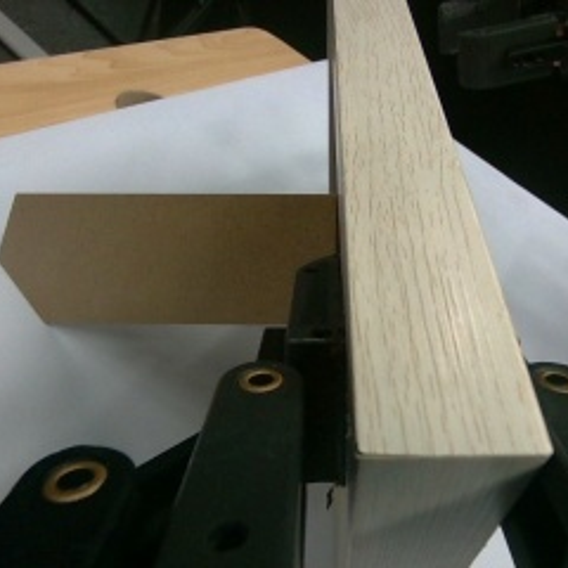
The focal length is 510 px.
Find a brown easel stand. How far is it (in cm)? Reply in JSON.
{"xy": [166, 256], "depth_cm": 23.6}
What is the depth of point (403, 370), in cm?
6.7
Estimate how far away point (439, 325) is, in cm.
7.3
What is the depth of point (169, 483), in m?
0.07
